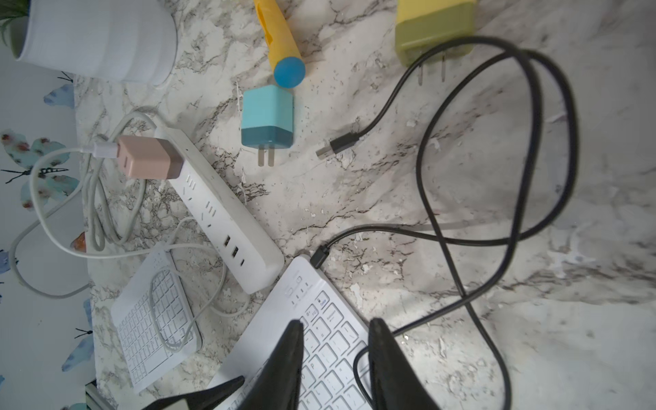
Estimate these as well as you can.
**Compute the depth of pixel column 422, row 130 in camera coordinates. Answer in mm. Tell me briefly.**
155 mm, roughly.

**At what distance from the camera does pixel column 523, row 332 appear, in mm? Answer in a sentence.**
It's 133 mm away.

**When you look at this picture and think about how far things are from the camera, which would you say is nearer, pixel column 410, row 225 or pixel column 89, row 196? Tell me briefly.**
pixel column 410, row 225

